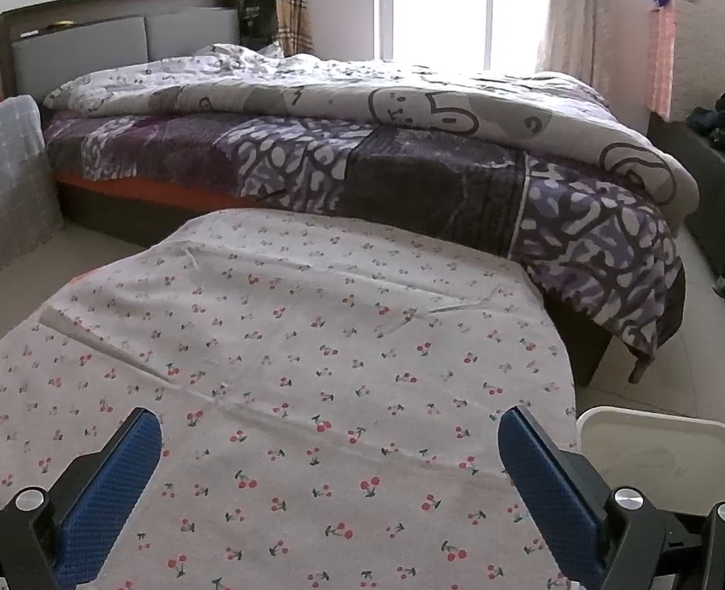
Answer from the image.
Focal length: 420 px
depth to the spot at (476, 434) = 31cm
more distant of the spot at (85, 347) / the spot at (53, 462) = the spot at (85, 347)
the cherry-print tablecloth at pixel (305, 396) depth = 34cm
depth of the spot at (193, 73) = 156cm
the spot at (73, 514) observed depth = 6cm
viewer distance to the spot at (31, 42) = 102cm
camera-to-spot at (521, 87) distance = 125cm
